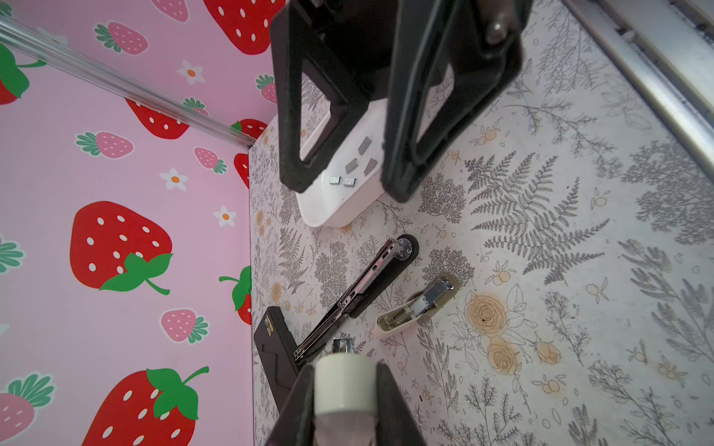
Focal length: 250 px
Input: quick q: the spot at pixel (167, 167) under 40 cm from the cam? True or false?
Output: False.
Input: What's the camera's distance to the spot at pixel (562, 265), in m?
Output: Roughly 0.234 m.
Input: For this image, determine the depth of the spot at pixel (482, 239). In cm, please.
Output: Roughly 28.6 cm.
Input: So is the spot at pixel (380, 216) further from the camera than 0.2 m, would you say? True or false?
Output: True.
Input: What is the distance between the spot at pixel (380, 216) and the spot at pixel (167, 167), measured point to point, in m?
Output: Roughly 0.602 m.
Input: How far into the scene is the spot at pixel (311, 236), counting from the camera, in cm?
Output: Roughly 51.1 cm.
